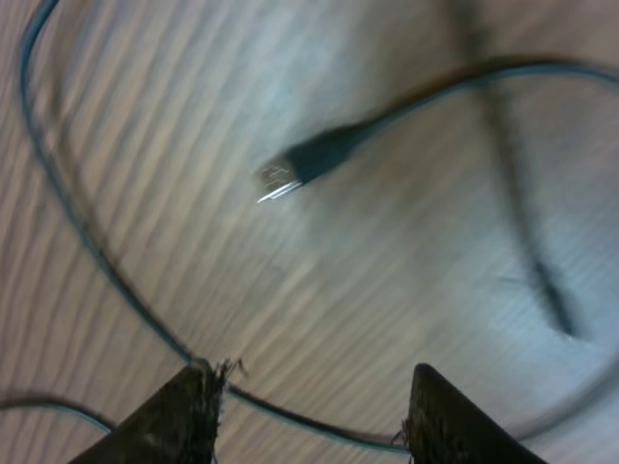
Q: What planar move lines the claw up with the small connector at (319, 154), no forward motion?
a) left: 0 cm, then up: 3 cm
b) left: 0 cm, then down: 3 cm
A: a) left: 0 cm, then up: 3 cm
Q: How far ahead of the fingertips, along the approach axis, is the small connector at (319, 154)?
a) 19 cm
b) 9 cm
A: b) 9 cm
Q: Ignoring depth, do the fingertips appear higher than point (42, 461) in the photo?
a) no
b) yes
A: b) yes
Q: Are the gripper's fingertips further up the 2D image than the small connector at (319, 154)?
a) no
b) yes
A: a) no
